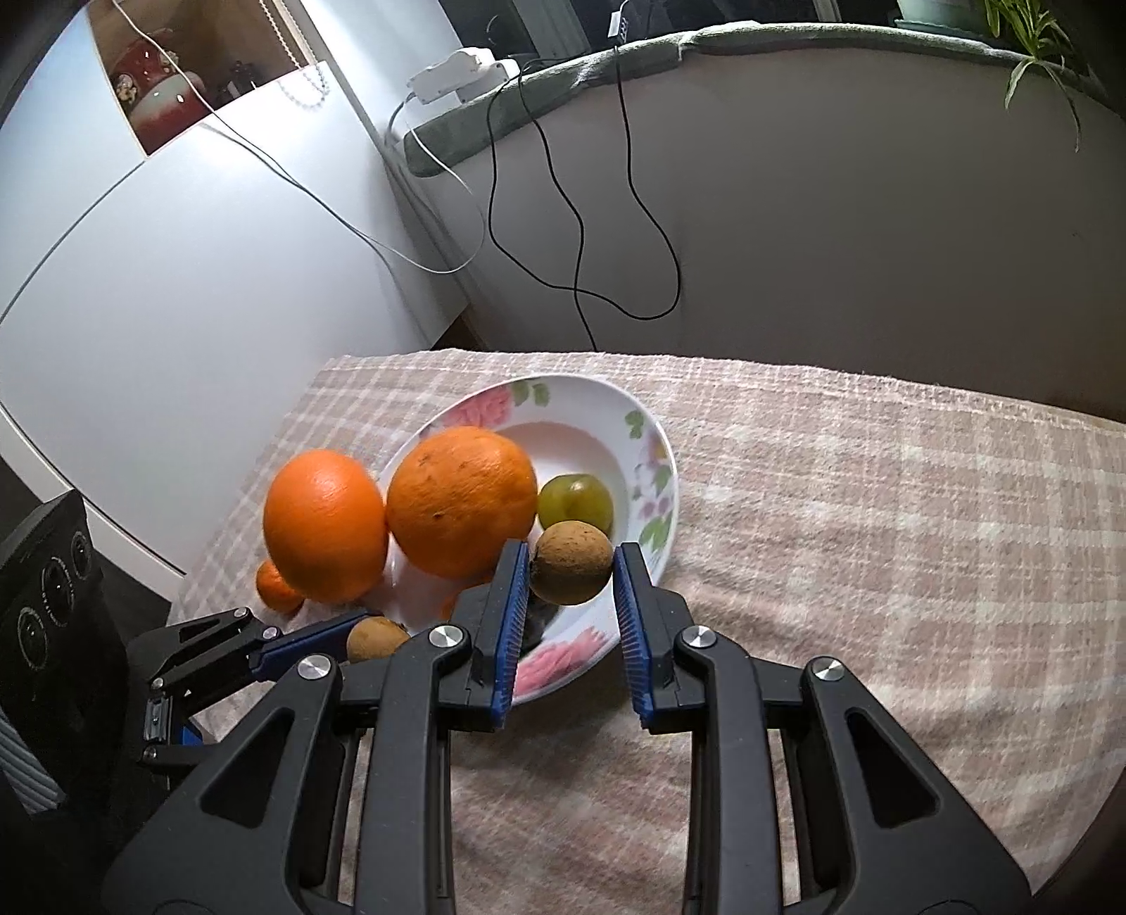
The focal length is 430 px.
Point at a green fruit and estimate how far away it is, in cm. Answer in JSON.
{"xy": [572, 497], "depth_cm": 18.3}
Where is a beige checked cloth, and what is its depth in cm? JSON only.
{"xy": [850, 528], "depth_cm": 15.8}
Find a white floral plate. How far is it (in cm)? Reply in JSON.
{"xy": [576, 424], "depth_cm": 22.8}
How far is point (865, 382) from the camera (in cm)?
19.9
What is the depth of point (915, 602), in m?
0.125
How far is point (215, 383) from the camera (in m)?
0.392
